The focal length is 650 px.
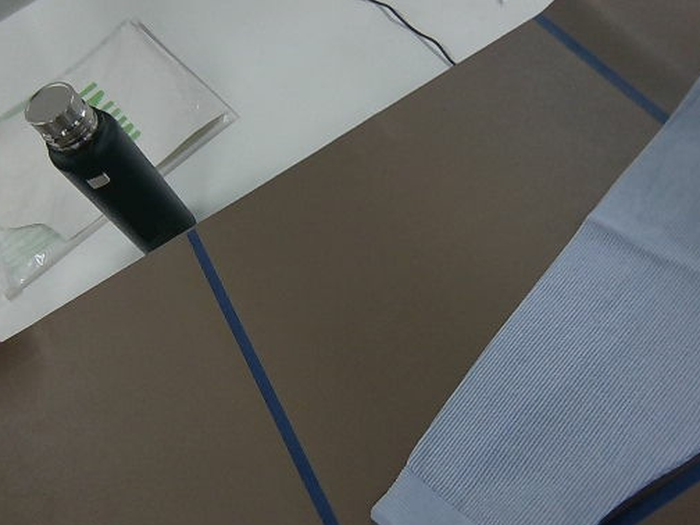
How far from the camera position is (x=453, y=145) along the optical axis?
0.59 m

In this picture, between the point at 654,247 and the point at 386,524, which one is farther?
the point at 654,247

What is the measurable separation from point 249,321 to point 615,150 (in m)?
0.34

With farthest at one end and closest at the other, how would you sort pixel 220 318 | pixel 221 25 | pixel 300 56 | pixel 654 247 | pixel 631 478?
1. pixel 221 25
2. pixel 300 56
3. pixel 220 318
4. pixel 654 247
5. pixel 631 478

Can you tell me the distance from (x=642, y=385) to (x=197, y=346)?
350mm

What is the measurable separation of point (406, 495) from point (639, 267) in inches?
9.63

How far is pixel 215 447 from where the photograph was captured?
0.51 m

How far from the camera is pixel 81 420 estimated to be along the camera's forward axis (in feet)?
1.79

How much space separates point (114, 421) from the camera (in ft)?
1.77

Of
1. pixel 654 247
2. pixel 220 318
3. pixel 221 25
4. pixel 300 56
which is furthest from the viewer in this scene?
pixel 221 25

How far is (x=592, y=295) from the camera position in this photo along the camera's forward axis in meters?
0.49

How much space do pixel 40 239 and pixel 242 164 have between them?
268 mm

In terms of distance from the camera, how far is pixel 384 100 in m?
0.78

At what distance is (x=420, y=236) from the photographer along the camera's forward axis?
21.83 inches

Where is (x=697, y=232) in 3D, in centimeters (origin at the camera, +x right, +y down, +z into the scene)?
(26.6, -2.3, 49.7)

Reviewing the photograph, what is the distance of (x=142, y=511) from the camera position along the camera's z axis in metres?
0.49

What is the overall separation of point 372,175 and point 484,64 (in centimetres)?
16.1

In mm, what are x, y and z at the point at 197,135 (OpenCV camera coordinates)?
(-194, -162, 821)

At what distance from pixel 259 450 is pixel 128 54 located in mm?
672

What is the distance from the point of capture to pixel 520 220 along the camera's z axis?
0.54 m

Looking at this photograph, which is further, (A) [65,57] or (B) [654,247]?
(A) [65,57]

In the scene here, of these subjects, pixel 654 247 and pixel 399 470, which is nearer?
pixel 399 470

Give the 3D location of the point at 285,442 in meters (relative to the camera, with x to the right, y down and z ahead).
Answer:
(-0.050, 0.138, 0.495)
